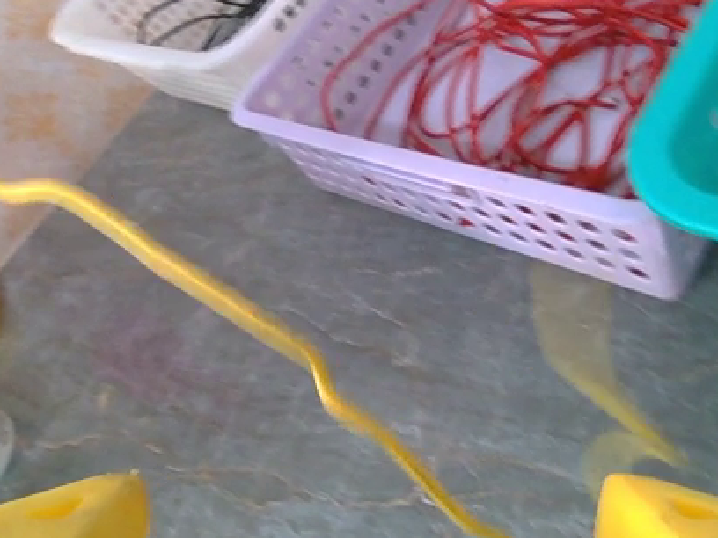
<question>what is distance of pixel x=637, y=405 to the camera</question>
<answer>About 28.0 centimeters.</answer>
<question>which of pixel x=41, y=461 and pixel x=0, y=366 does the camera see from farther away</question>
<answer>Looks like pixel x=0, y=366.</answer>
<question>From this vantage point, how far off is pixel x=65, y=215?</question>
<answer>Looks like 58.0 centimeters.</answer>
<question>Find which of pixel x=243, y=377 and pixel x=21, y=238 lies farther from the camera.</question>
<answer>Pixel x=21, y=238 sits farther back.</answer>
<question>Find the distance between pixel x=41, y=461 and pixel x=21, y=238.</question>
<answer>approx 24.0 centimeters</answer>
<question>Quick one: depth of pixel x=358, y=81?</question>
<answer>Its depth is about 44.4 centimeters.</answer>
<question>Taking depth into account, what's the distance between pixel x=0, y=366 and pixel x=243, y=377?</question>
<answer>approx 22.8 centimeters</answer>
